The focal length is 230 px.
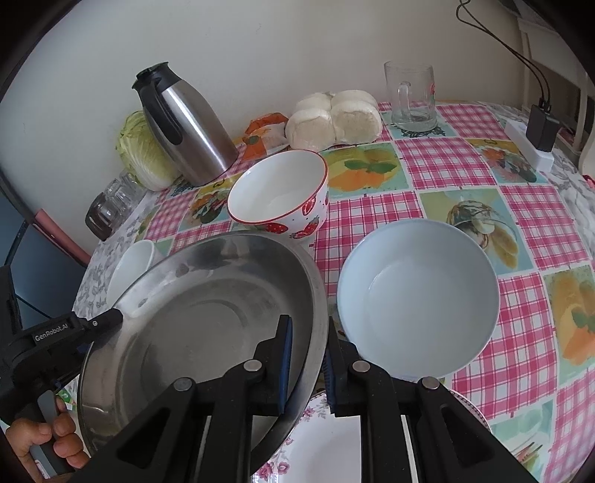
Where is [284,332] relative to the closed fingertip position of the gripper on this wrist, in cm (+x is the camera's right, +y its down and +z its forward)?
(-0.9, -0.4, -2.8)

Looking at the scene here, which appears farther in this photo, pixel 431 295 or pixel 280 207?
pixel 280 207

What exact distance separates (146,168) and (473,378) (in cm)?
62.9

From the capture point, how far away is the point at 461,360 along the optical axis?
10.1cm

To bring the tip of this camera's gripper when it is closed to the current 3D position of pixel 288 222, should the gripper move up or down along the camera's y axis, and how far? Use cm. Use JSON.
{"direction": "up", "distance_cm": 7.2}

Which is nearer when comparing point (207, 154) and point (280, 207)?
point (280, 207)

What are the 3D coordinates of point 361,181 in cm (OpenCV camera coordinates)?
(7.6, -10.1, 26.8)

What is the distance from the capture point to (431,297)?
0.151 metres

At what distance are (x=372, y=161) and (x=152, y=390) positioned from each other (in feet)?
1.184

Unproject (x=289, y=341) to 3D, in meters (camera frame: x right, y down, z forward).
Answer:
(-0.005, 0.036, 0.100)

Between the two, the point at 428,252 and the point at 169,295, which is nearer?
the point at 428,252

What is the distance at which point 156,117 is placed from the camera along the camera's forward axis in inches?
9.61

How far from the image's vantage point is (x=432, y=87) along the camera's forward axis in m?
0.228

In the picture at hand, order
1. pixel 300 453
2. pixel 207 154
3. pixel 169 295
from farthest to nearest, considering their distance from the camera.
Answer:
pixel 207 154 > pixel 169 295 > pixel 300 453

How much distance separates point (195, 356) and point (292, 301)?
0.310ft

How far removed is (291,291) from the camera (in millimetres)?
164

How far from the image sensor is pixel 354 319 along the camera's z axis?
0.468 feet

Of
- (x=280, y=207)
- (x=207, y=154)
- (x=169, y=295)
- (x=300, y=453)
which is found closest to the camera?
(x=300, y=453)

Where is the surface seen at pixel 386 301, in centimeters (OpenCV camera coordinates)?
(6.4, 3.0, 16.2)

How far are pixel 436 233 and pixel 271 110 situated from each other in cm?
49.0

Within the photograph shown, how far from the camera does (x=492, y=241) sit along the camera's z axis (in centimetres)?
17.3

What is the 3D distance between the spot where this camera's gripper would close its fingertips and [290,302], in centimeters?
3.5

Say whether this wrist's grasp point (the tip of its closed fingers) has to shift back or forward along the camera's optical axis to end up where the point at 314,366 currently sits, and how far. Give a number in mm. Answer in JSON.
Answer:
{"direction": "back", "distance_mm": 36}

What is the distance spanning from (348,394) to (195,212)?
375 millimetres

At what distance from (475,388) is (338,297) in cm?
14.0

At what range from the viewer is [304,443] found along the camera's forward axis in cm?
13.6

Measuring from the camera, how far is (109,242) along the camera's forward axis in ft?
1.575
